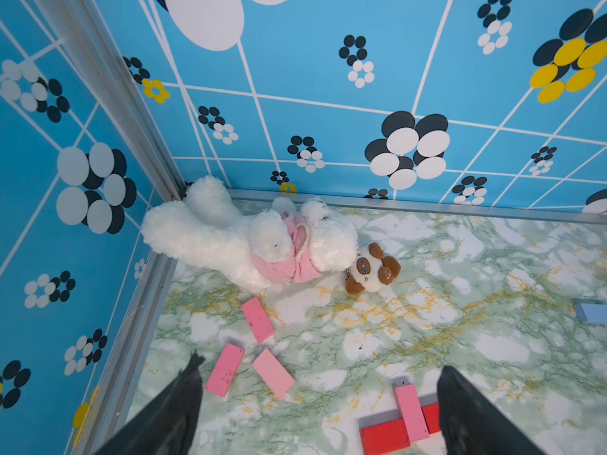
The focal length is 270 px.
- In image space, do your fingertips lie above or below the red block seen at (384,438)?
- In the image, the fingertips are above the red block seen at (384,438).
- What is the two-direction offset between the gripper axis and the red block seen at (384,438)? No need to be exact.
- 0.09 metres right and 0.31 metres down.
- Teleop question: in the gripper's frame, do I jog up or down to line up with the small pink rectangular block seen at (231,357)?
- It's down in the gripper's frame.
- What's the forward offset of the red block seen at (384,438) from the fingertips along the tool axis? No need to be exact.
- About 0.14 metres, forward only.
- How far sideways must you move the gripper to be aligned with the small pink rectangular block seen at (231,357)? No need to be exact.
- From here, 0.12 metres left.
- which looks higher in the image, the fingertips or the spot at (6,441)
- The fingertips are higher in the image.
